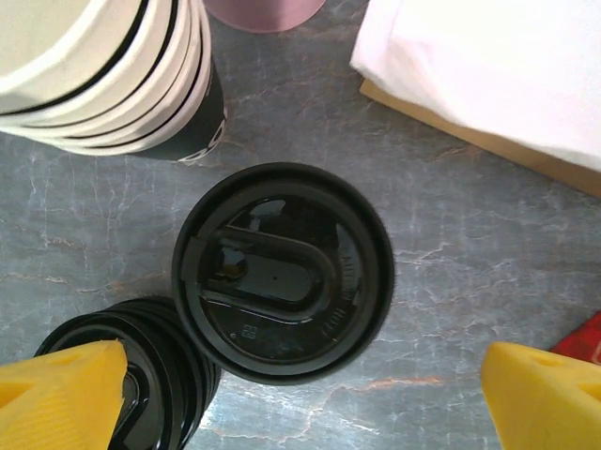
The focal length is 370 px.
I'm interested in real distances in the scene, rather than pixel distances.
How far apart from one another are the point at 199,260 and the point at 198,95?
0.070m

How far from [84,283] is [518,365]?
0.265 meters

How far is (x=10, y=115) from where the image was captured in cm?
9.2

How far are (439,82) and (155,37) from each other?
0.437 ft

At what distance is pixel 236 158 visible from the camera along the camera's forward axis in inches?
10.02

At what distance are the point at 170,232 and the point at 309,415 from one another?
0.161 metres

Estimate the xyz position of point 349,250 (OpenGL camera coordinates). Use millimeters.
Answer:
(17, -11, -137)

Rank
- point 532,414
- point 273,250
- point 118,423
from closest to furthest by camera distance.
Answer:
point 532,414
point 273,250
point 118,423

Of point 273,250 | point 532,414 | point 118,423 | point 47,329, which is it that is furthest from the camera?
point 47,329

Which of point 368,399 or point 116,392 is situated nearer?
point 116,392

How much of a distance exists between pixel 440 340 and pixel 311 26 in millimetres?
239

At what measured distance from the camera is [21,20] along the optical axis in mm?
77

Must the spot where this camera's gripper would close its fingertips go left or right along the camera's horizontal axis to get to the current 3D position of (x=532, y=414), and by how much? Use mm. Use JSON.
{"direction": "right", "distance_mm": 47}

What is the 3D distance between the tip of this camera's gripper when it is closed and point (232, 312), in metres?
0.049

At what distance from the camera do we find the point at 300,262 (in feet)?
0.439

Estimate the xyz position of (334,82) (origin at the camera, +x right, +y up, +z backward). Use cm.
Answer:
(2.1, 9.8, -25.5)

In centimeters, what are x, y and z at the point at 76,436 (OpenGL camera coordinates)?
(-4.7, -4.4, -7.4)

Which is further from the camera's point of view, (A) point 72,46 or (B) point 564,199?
(B) point 564,199

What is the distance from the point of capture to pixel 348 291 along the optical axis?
136 millimetres

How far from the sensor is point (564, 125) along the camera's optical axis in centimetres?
19.4

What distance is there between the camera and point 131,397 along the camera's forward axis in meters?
0.185

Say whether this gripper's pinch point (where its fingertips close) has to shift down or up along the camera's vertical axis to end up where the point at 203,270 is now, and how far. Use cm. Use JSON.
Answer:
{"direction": "up", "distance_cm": 1.8}

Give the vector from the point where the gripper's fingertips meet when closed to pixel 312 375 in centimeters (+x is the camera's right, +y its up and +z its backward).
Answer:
(0.3, -2.5, -4.9)

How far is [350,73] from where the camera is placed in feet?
0.837

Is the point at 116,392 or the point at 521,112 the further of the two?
the point at 521,112

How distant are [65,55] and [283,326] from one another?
0.339 feet

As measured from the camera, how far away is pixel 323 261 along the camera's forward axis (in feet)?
0.440
